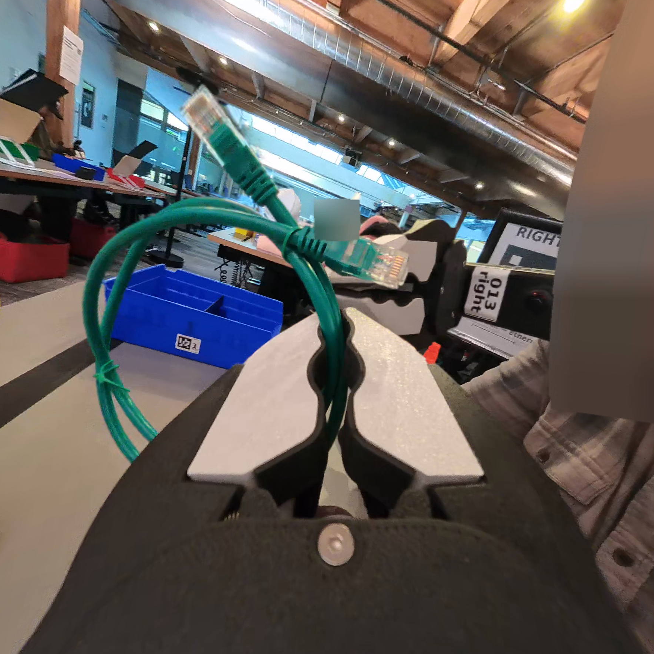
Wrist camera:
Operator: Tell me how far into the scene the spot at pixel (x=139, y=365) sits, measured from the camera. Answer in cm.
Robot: 49.6 centimeters
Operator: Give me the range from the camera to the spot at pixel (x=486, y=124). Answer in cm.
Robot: 350.3 centimeters
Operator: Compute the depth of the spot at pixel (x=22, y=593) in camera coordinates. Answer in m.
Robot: 0.213 meters
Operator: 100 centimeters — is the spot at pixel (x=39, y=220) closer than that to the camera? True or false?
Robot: False
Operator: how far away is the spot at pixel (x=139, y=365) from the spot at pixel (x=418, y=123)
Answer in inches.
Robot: 181.4 inches
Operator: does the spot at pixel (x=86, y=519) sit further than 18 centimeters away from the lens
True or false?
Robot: True
